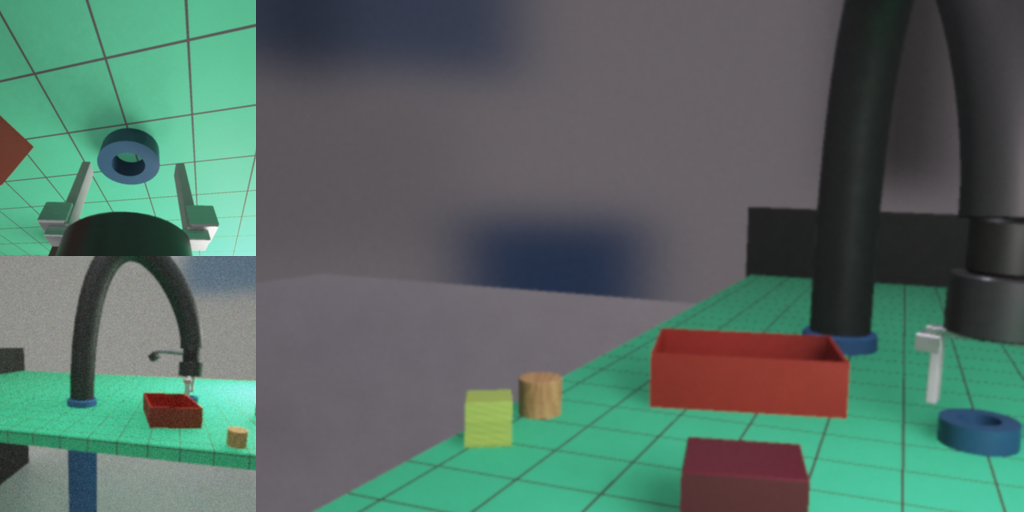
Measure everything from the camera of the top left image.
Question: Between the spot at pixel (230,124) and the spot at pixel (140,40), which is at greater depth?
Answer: The spot at pixel (230,124).

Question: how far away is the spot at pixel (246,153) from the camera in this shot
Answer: 163 millimetres.

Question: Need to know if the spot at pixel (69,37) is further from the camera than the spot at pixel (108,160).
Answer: No.

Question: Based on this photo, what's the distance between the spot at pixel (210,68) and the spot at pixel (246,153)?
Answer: 98 millimetres.

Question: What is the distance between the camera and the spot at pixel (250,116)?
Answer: 139 millimetres.

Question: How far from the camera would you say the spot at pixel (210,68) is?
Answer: 121 millimetres.

